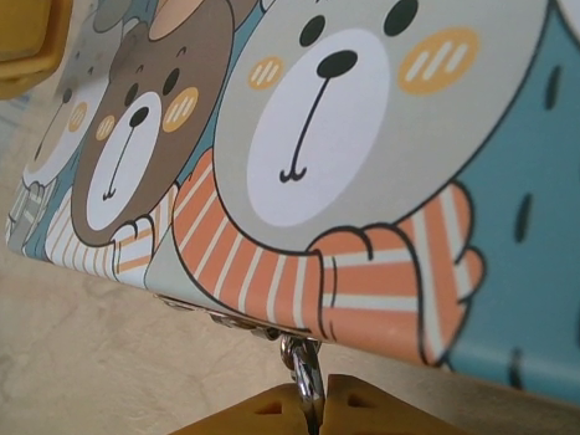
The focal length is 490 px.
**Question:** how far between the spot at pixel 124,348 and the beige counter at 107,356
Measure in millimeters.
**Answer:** 15 mm

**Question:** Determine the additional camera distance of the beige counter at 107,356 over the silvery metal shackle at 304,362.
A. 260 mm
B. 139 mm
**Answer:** B. 139 mm

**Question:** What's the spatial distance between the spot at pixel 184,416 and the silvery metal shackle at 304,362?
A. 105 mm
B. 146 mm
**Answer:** A. 105 mm

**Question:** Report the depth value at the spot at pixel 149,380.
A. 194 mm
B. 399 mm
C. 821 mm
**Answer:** A. 194 mm

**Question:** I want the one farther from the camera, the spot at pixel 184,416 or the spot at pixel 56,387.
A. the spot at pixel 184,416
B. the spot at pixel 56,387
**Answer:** B. the spot at pixel 56,387

